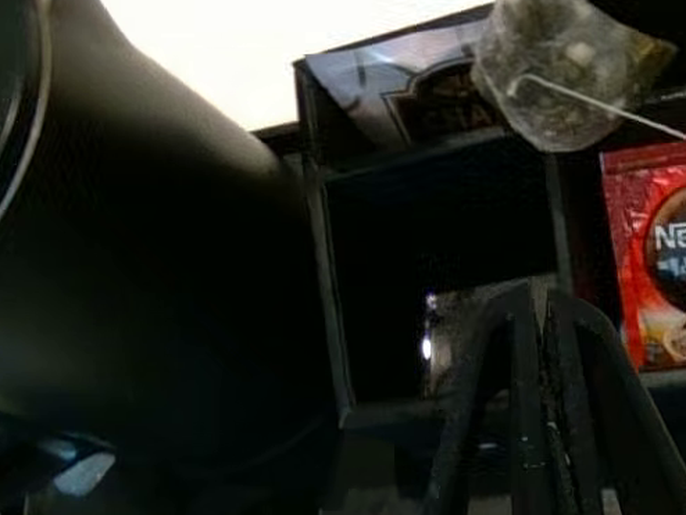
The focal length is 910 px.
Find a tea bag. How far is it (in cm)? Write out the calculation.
Position in the image: (556, 46)
Edge pixels: (488, 16), (624, 109)
Apparent span = sqrt((624 - 488)^2 + (109 - 16)^2) = 165 px
Real span: about 4.6 cm
Depth = focal length * real span / apparent span = 910 * 4.6 / 165 = 25.4 cm
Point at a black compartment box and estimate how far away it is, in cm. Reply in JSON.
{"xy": [464, 213], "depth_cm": 31.5}
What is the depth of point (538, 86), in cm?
24.8
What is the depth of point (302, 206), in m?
0.344
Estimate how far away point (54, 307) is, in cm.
24.4
